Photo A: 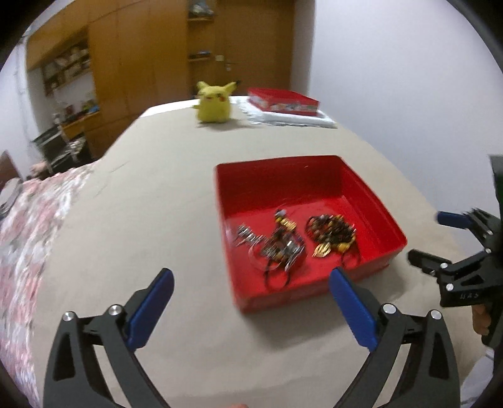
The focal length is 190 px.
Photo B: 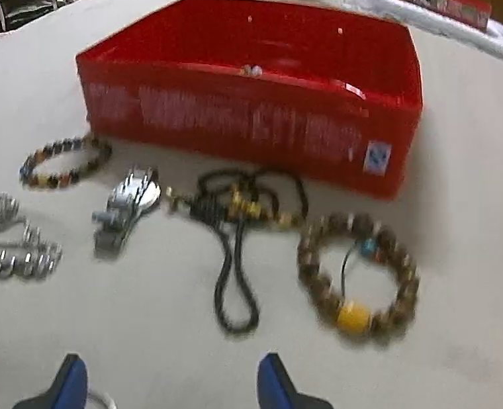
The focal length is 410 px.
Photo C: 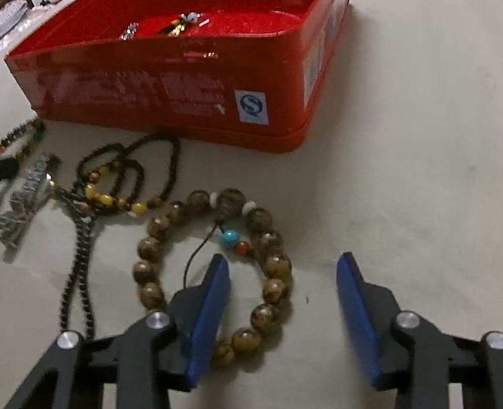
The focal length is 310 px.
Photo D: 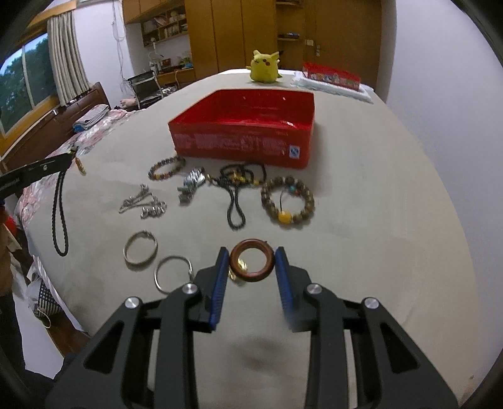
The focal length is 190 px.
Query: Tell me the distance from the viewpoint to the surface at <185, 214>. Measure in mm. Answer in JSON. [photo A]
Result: {"answer_mm": 327}
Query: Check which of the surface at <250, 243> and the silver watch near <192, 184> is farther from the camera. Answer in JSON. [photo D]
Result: {"answer": "silver watch near <192, 184>"}
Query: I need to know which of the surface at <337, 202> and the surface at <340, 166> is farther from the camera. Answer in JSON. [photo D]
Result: {"answer": "surface at <340, 166>"}
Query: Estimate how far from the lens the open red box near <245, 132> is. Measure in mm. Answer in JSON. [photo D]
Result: {"answer_mm": 274}
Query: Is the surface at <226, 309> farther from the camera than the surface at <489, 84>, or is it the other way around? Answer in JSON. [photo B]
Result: {"answer": "surface at <489, 84>"}
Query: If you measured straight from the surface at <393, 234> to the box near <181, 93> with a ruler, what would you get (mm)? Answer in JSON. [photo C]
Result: {"answer_mm": 123}
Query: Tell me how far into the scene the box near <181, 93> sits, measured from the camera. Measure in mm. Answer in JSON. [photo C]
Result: {"answer_mm": 148}
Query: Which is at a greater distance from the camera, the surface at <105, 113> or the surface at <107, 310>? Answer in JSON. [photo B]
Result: {"answer": "surface at <105, 113>"}
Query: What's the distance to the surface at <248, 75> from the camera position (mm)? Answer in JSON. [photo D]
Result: {"answer_mm": 888}
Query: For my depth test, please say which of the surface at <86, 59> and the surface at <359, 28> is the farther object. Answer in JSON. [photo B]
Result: {"answer": "surface at <359, 28>"}
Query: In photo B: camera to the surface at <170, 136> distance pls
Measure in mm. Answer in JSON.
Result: {"answer_mm": 293}
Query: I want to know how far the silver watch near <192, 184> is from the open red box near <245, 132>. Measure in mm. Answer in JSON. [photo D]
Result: {"answer_mm": 110}
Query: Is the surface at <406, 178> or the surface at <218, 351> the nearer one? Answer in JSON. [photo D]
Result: {"answer": "surface at <218, 351>"}
